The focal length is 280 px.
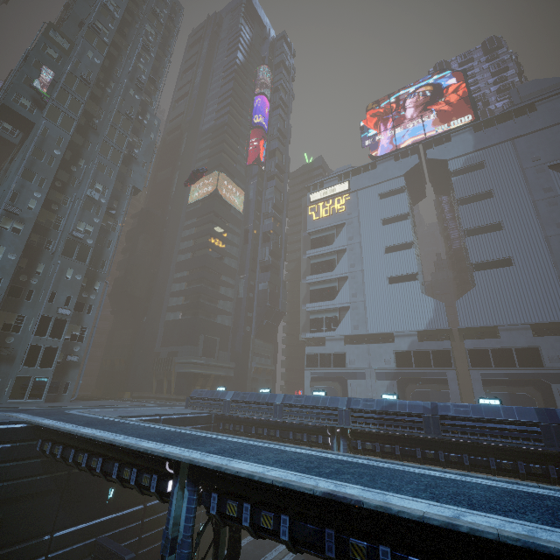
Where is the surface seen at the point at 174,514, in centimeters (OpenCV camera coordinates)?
(-369, 822, 980)

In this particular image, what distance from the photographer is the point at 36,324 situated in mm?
28625

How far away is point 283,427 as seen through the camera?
24.2 m

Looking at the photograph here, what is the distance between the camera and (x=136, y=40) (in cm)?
4572

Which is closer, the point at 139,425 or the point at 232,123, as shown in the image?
the point at 139,425

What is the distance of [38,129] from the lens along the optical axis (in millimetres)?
31406

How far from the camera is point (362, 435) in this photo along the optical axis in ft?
67.9

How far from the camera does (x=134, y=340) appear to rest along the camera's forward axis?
4953 cm

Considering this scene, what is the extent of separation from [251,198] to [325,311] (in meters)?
31.3

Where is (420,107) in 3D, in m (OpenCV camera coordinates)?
(28.84, -35.49, 57.50)

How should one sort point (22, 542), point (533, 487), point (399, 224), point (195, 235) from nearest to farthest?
1. point (533, 487)
2. point (22, 542)
3. point (399, 224)
4. point (195, 235)

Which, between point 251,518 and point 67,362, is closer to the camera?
point 251,518

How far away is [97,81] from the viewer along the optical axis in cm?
3988

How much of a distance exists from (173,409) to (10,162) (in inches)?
1422

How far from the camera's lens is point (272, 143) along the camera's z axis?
72.6m

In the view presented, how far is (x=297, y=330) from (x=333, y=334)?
21.6 meters

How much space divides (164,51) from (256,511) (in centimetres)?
6893

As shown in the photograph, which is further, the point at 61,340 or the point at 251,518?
the point at 61,340

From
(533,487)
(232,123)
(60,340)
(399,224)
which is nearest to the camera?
(533,487)

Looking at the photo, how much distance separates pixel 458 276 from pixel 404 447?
204ft

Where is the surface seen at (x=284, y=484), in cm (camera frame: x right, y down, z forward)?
(13, 547, 749)

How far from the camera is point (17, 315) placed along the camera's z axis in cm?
2867

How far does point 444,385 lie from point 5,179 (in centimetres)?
6022
